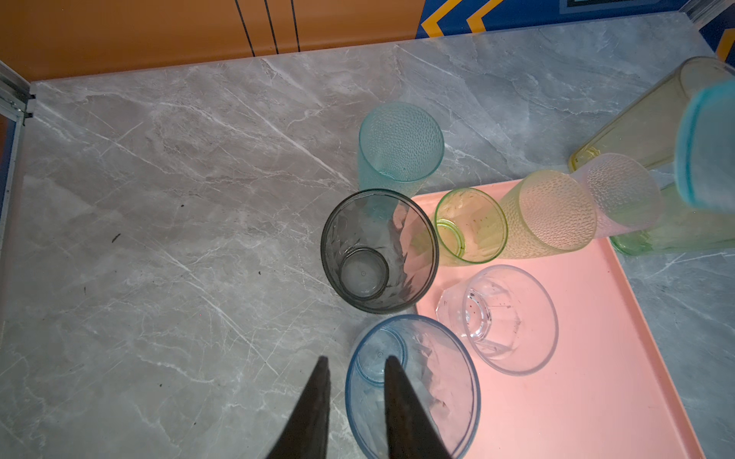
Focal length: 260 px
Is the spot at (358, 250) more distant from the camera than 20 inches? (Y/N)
N.
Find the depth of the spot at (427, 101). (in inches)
Roughly 15.4 inches.
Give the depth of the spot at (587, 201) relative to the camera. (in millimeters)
The depth is 245 millimeters.
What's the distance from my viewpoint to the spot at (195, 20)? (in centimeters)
That's 35.2 centimeters.
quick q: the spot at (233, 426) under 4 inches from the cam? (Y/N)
N.
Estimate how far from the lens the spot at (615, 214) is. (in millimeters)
It's 244 millimeters away.
